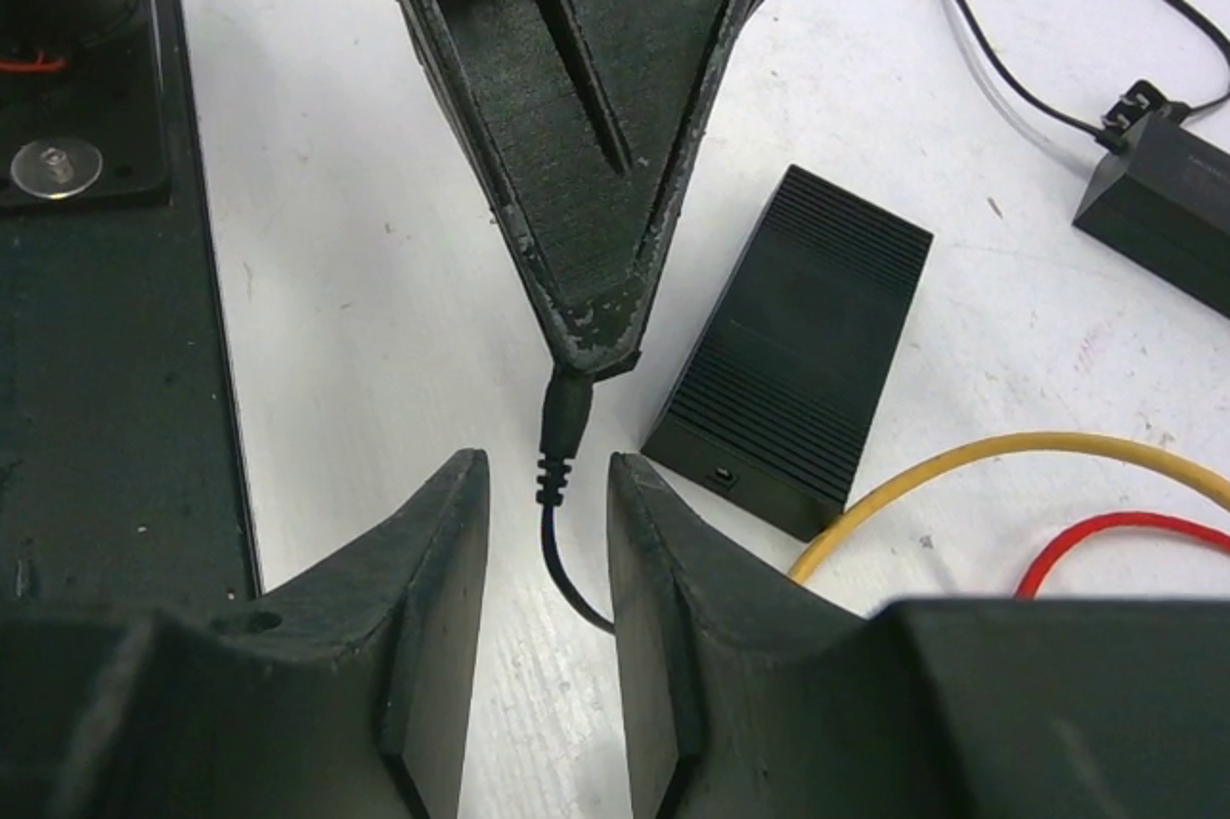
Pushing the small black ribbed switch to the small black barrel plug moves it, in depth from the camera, closer
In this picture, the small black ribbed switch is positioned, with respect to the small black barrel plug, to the right.
